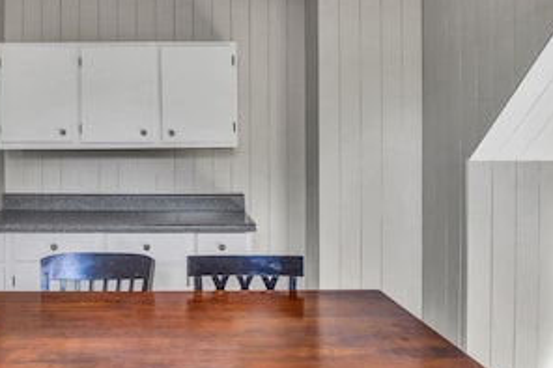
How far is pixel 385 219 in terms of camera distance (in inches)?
136

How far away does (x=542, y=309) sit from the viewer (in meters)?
3.06

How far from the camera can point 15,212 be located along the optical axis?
3.50 metres

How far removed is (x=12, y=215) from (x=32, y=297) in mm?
1797

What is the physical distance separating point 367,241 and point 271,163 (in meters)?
0.83

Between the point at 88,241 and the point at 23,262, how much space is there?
372mm

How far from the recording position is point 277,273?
202cm

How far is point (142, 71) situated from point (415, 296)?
2.19 metres

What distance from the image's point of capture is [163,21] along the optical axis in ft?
11.8

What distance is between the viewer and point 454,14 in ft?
9.82

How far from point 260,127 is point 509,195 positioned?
1.58 metres

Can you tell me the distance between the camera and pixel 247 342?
4.72 feet

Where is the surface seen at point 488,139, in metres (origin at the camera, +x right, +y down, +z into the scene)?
(1.01, -0.23, 2.77)

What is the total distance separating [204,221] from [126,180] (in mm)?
770

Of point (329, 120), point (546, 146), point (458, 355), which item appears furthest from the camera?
point (329, 120)

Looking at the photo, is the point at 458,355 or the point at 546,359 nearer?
the point at 458,355

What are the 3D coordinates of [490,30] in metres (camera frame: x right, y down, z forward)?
(0.99, -0.73, 2.64)

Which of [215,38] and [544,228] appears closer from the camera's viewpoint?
[544,228]

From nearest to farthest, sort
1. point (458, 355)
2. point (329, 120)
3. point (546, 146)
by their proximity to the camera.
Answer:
point (458, 355)
point (546, 146)
point (329, 120)

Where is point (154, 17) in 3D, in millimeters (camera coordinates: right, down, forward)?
(-845, -1142, 3587)

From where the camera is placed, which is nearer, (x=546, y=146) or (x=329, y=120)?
(x=546, y=146)

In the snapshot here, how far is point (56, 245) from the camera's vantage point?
2.95 m

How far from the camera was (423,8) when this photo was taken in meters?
3.39
